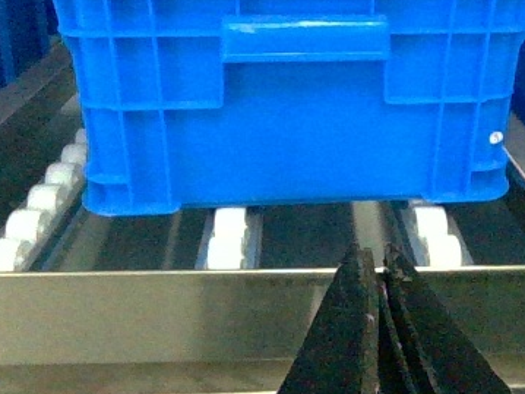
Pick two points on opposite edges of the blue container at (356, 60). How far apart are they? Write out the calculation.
True size ~ 29.0 cm
Endpoints: (77, 72), (517, 54)
Apparent size = sqrt((517 - 77)**2 + (72 - 54)**2) = 440 px
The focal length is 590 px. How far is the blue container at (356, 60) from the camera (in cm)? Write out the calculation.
Distance from the camera = focal length * true size / apparent size = 590 * 29.0 / 440 = 38.9 cm
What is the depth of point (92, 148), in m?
0.402
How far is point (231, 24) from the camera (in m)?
0.355
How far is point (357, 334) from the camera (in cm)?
7.5
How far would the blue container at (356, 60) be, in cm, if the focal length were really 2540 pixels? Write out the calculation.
Distance from the camera = focal length * true size / apparent size = 2540 * 29.0 / 440 = 167.4 cm
